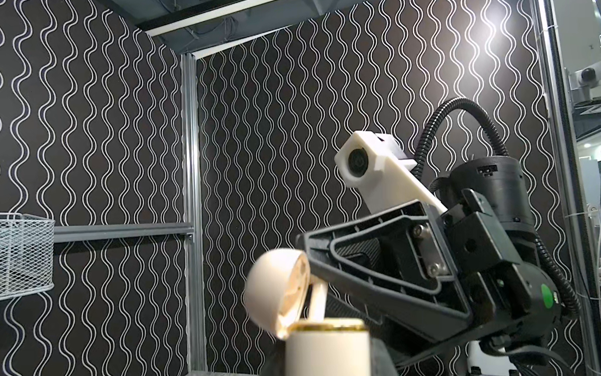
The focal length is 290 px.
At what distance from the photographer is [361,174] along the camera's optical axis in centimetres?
20.5

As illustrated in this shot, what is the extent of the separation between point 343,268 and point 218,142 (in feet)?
3.036

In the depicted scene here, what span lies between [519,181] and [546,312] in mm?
88

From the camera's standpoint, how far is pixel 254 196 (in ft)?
3.003

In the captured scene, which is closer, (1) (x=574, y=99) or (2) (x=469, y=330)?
(2) (x=469, y=330)

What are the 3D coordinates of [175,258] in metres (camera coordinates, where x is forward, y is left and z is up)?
(0.922, 0.370, -0.198)

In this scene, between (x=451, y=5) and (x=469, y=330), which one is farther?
(x=451, y=5)

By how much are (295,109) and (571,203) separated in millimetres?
716

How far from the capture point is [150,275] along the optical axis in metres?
0.840

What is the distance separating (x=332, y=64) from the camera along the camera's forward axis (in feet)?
2.716

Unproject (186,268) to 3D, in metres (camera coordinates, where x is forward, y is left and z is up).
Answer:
(0.955, 0.350, -0.235)

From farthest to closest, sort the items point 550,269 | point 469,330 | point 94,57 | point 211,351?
point 211,351
point 94,57
point 550,269
point 469,330

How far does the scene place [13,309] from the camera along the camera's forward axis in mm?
583

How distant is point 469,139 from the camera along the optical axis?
67.7cm

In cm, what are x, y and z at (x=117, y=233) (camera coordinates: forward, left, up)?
(74.0, 42.7, -10.0)

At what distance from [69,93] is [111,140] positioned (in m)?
0.123

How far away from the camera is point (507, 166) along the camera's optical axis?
207mm

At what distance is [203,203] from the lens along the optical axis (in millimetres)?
999

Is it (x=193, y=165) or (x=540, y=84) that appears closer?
(x=540, y=84)

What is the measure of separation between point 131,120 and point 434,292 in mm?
914

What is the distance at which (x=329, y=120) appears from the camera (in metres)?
0.823

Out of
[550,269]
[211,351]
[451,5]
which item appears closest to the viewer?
[550,269]

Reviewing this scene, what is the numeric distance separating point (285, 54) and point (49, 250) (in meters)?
0.704
